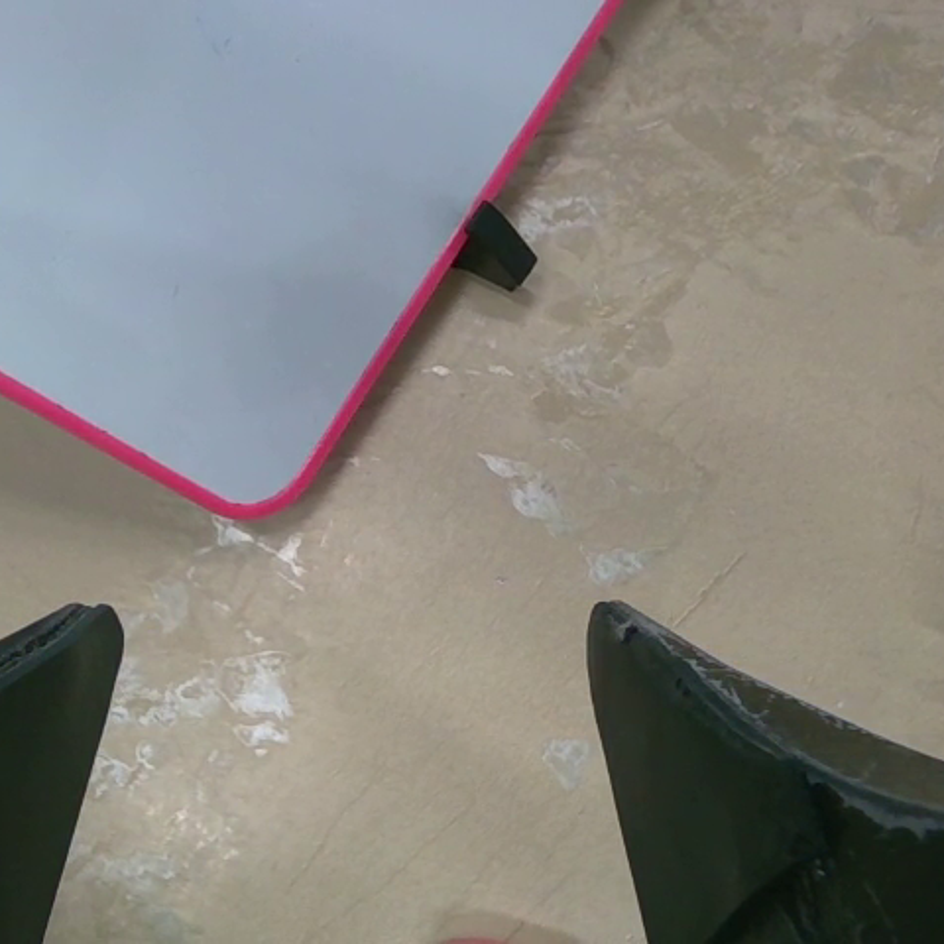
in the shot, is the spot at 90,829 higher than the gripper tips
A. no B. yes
A
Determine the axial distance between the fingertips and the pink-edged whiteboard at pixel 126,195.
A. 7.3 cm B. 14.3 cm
B
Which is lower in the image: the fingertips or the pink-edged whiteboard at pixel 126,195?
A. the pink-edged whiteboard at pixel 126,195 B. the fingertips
B
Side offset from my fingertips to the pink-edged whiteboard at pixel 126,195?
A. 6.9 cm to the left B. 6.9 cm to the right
A
